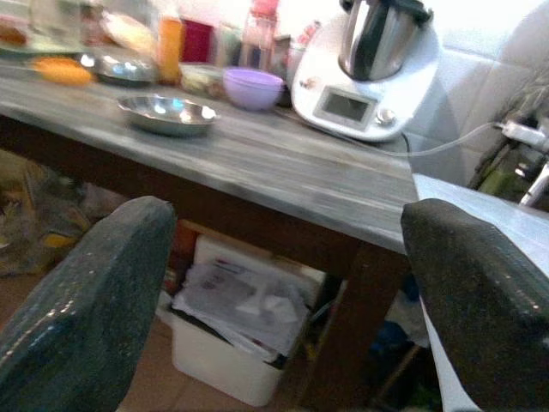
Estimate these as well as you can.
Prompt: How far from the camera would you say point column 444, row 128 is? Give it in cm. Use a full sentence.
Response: Seen from the camera, point column 444, row 128 lies at a depth of 98.5 cm.

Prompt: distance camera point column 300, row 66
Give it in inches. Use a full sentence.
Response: The camera is separated from point column 300, row 66 by 32.3 in.

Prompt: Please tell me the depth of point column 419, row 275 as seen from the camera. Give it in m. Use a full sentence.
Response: The camera is separated from point column 419, row 275 by 0.095 m.

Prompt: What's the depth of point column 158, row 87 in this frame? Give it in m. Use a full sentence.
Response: Looking through the camera, point column 158, row 87 is about 0.831 m away.

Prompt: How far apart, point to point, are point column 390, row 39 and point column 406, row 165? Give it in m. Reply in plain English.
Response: Straight-line distance, point column 390, row 39 to point column 406, row 165: 0.276 m.

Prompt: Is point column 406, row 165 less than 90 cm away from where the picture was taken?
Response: yes

